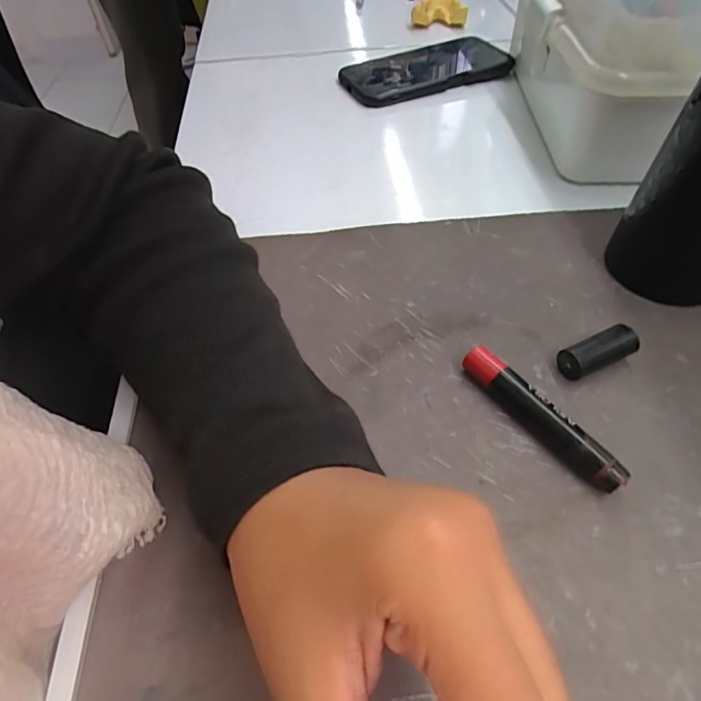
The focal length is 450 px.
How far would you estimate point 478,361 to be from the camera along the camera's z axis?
23.6 centimetres

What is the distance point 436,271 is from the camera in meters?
0.295

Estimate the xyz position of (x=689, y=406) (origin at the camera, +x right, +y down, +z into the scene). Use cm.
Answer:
(17.5, 2.9, 23.3)

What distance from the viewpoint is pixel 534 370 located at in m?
0.249

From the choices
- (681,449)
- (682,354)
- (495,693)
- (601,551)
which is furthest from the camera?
(682,354)

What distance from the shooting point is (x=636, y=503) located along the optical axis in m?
0.203

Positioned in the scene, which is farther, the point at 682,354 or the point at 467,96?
the point at 467,96

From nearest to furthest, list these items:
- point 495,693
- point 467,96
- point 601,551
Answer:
1. point 495,693
2. point 601,551
3. point 467,96

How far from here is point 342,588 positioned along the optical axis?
10.8 cm

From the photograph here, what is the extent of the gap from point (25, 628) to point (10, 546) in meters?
0.066

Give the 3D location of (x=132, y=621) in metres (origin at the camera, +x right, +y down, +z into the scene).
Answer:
(-0.087, 0.108, 0.181)

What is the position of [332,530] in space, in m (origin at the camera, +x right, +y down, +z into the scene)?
(-0.005, 0.046, 0.115)

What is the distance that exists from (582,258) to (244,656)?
29.5 centimetres

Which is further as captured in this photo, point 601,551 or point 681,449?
point 681,449

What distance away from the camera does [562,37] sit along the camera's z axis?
1.178 feet

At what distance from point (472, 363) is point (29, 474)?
194 mm

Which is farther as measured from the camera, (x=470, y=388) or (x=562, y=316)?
(x=562, y=316)

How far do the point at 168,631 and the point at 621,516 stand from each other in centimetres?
19.6

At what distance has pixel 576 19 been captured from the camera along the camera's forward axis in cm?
36.0

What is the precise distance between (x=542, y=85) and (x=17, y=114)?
40.8 cm

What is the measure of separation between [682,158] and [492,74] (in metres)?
0.306

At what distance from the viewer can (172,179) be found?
0.235m

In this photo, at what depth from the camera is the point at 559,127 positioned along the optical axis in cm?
37.9
